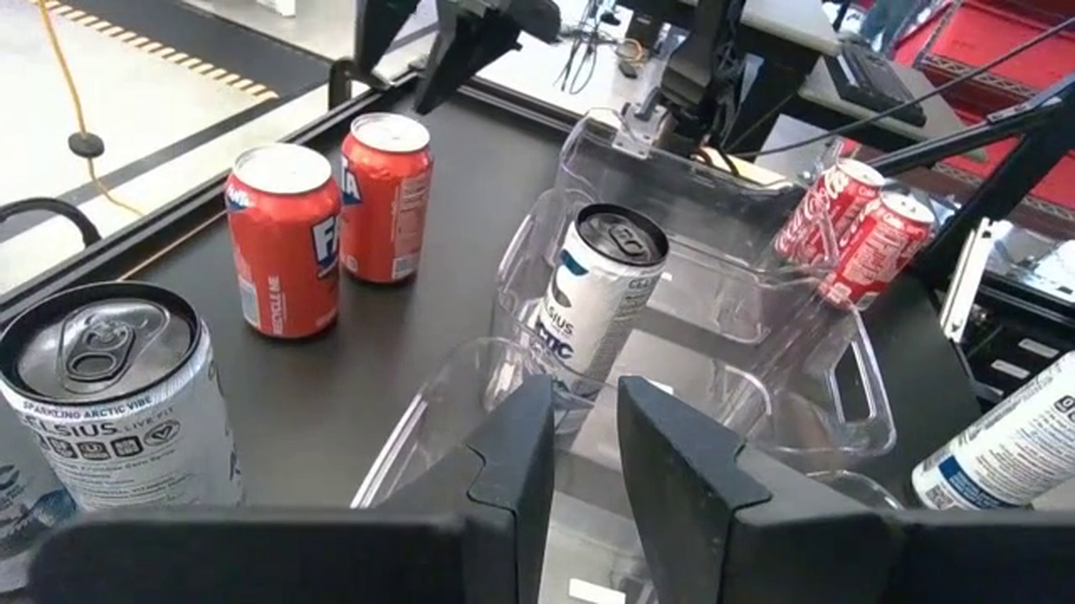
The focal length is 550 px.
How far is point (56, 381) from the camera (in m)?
0.166
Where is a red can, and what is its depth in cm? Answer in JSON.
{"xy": [387, 143], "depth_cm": 38.0}
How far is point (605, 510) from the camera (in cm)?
35.4
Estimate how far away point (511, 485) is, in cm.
6.3
